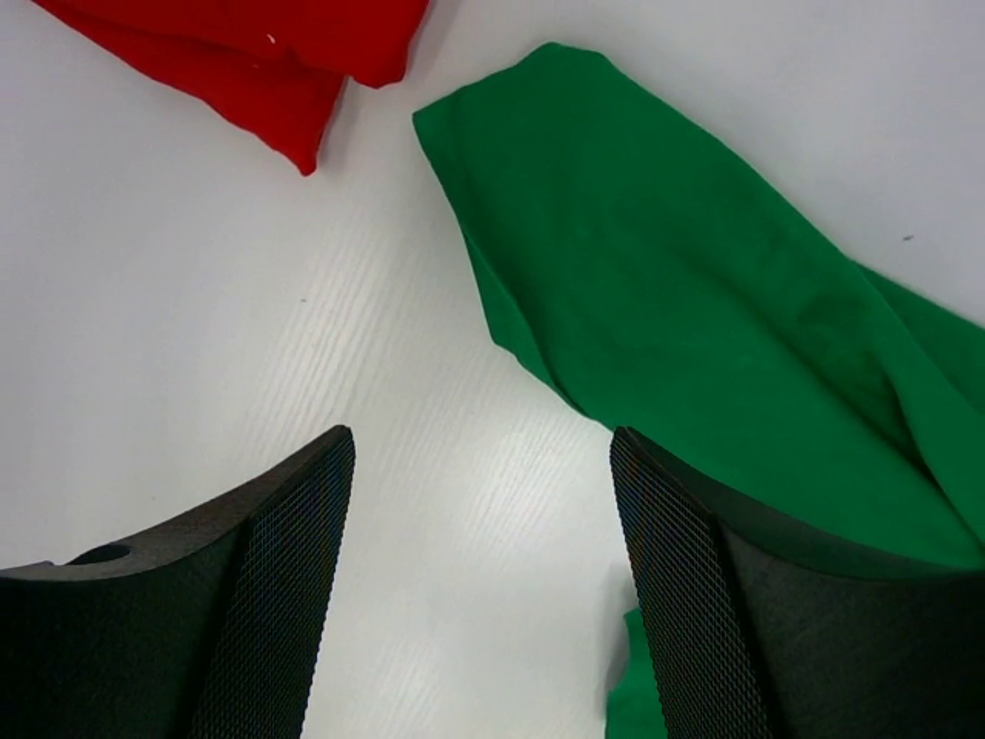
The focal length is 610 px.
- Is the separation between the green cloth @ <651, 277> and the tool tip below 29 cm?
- Yep
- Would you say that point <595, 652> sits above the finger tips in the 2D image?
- Nope
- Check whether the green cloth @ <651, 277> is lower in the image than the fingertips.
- Nope
